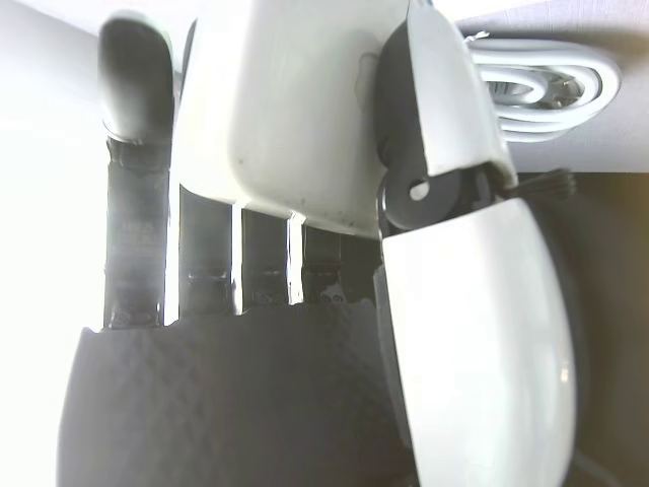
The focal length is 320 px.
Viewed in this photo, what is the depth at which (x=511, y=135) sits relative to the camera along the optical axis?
20.9cm

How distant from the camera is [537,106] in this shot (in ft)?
0.649

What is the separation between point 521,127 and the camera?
0.202 meters

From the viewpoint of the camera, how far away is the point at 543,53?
0.166 meters

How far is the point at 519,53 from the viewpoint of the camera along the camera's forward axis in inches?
6.60
